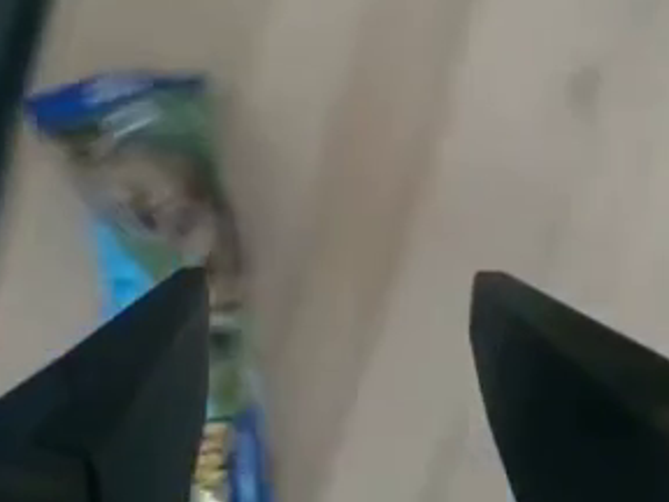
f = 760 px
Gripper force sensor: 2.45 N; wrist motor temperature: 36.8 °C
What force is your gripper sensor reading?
My gripper force sensor reads 2.45 N.
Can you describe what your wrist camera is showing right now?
I see a pale, wood-like surface with a long, shiny wrapped item lying on the left, coloured blue, green and brown. Two dark gripper fingers reach in from the lower left and lower right, and the left one covers part of the item. The picture is rather blurry.
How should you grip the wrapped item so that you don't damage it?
Gently, across its narrow width.
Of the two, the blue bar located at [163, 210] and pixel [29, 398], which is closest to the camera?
pixel [29, 398]
